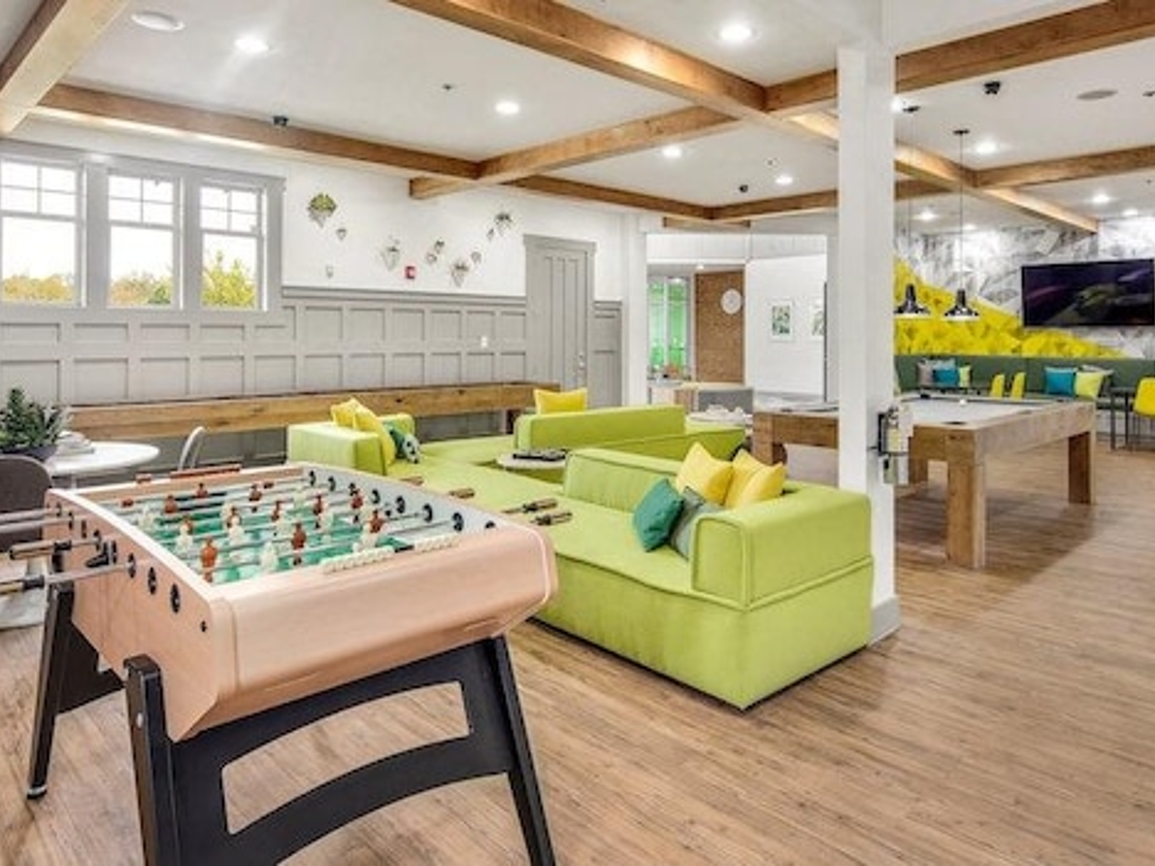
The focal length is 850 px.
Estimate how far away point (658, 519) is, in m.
3.517
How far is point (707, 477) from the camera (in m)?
3.594
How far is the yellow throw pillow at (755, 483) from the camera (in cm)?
342.6
